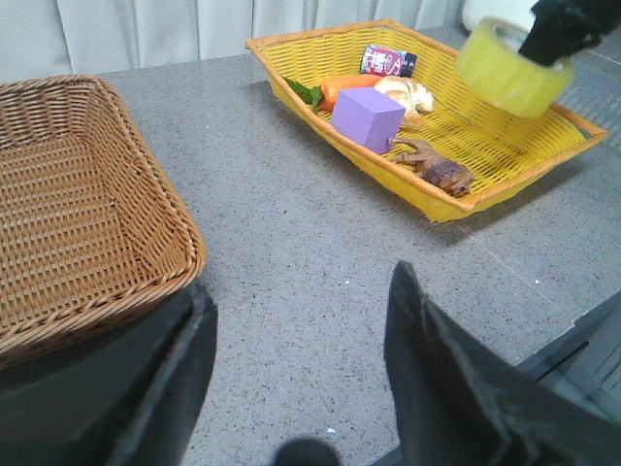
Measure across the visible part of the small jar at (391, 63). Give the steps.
Physical size ≈ 7.5 cm
Opposite edges: (363, 58), (414, 68)
Size in the image = √((414 - 363)² + (68 - 58)²) = 52 px
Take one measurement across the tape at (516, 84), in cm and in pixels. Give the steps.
Physical size ≈ 11.1 cm
Opposite edges: (467, 39), (555, 99)
Size in the image = √((555 - 467)² + (99 - 39)²) = 107 px
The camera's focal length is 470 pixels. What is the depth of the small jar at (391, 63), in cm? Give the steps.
Distance from the camera = focal length × physical size / size in the image = 470 × 7.5 / 52 = 67.8 cm
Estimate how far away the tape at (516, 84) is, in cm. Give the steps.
Distance from the camera = focal length × physical size / size in the image = 470 × 11.1 / 107 = 48.8 cm
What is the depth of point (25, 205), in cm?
44.4
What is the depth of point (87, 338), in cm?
35.1
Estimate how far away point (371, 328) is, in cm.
39.0
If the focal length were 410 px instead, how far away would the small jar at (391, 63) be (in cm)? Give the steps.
Distance from the camera = focal length × physical size / size in the image = 410 × 7.5 / 52 = 59.1 cm
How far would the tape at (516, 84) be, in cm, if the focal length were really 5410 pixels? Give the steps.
Distance from the camera = focal length × physical size / size in the image = 5410 × 11.1 / 107 = 561.2 cm
